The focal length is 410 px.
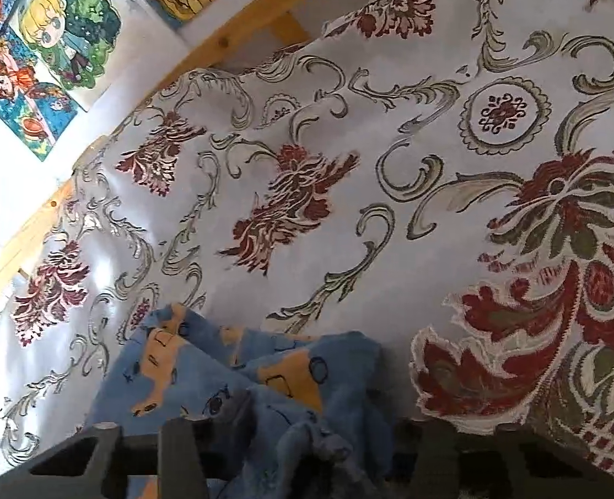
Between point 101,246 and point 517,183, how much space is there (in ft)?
1.741

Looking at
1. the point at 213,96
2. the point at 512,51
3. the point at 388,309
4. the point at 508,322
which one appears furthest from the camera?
the point at 213,96

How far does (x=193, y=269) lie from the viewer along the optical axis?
409mm

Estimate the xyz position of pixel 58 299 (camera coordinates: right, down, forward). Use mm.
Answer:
(-330, 56, 474)

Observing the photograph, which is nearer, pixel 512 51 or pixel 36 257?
pixel 512 51

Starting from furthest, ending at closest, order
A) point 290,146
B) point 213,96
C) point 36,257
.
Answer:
1. point 36,257
2. point 213,96
3. point 290,146

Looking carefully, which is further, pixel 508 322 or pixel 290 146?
pixel 290 146

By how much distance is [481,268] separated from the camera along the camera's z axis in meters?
0.152

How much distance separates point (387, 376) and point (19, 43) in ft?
3.731

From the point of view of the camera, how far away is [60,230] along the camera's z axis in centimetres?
62.5

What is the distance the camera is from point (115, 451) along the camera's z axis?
7.2 cm

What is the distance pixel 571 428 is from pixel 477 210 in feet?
0.388

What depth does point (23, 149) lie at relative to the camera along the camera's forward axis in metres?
0.958

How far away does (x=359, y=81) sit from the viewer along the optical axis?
410mm

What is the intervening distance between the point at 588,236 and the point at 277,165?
35.4 cm

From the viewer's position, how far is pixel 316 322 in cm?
21.8

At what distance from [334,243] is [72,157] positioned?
3.215ft

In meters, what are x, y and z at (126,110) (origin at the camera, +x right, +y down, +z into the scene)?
(-0.418, -0.337, 0.867)

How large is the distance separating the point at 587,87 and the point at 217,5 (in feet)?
2.403

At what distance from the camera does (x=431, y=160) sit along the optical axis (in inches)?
9.92

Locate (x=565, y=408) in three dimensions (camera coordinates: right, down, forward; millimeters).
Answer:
(79, 45, 100)

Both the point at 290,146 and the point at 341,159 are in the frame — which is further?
the point at 290,146

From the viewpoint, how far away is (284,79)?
0.467 metres
